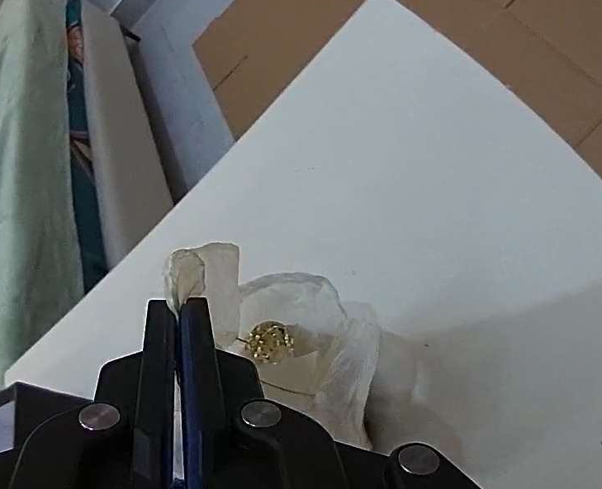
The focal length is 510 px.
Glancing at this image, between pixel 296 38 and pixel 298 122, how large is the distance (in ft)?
2.75

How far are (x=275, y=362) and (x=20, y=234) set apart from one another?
1.753 feet

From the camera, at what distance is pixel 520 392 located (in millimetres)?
165

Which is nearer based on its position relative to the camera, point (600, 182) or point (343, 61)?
point (600, 182)

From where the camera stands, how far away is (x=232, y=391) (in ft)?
0.29

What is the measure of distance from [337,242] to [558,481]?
146 millimetres

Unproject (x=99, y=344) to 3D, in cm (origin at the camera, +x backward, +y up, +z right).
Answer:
(-33.3, -7.3, -13.8)

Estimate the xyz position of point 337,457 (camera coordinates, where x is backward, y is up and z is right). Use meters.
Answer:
(-0.074, -0.032, 0.007)

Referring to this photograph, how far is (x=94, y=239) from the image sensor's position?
0.70 metres

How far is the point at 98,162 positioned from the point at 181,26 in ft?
2.47

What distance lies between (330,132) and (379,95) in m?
0.03

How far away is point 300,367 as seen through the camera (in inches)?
5.90

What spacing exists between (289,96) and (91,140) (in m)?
0.71

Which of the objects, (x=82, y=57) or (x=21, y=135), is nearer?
(x=21, y=135)

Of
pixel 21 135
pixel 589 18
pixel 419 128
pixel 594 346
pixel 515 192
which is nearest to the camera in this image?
pixel 594 346

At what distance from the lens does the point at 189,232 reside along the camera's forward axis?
0.31 m

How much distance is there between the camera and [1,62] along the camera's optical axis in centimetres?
91.0

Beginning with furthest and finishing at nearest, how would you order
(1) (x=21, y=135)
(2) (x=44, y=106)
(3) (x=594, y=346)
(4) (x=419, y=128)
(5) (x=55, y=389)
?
1. (2) (x=44, y=106)
2. (1) (x=21, y=135)
3. (5) (x=55, y=389)
4. (4) (x=419, y=128)
5. (3) (x=594, y=346)

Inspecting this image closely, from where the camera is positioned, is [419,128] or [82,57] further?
[82,57]

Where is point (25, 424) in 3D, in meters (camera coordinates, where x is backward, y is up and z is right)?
(-0.260, -0.114, -0.157)

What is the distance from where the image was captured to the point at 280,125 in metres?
0.29

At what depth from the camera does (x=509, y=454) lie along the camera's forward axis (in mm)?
160

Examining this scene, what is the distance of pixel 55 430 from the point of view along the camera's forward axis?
2.79 inches
